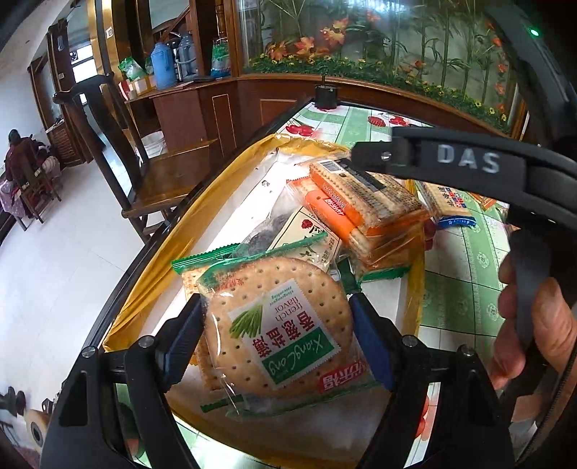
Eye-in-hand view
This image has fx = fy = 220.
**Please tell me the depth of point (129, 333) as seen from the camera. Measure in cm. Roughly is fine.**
About 12 cm.

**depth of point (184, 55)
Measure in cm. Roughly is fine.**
Around 99 cm.

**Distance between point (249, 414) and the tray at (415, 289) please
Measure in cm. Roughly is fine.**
roughly 14 cm

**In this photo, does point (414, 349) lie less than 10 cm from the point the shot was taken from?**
yep

